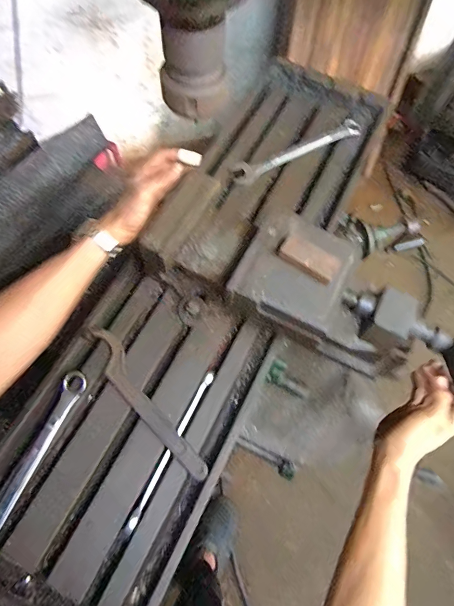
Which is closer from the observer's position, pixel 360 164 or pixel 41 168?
pixel 41 168

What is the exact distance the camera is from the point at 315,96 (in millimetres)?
782

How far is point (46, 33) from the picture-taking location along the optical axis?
1257 mm

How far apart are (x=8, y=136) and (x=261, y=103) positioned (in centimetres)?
46.1

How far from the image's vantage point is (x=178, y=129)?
1710 millimetres

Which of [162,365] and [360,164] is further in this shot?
[360,164]

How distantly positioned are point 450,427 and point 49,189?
0.739 m

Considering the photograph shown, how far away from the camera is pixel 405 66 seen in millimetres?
1465

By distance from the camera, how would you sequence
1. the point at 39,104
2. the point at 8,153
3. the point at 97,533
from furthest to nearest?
1. the point at 39,104
2. the point at 8,153
3. the point at 97,533

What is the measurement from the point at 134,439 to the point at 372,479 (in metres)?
0.292

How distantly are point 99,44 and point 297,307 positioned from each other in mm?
1383

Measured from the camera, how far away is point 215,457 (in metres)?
0.496

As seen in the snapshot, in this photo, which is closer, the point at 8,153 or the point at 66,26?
the point at 8,153

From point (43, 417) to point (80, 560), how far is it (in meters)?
0.173

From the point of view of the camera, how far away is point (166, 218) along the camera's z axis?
504 mm

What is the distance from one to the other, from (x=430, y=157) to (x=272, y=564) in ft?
5.738

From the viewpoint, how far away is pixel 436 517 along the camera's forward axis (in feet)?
5.080

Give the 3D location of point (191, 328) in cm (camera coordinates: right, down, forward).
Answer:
(-5.1, 3.6, 56.3)

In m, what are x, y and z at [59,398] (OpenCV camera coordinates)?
(-0.218, 0.124, 0.507)

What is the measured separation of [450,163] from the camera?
5.539 ft

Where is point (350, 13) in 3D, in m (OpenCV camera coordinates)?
(0.417, -0.974, 1.311)

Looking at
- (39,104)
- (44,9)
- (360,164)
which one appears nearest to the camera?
(44,9)

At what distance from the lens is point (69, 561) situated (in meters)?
0.449
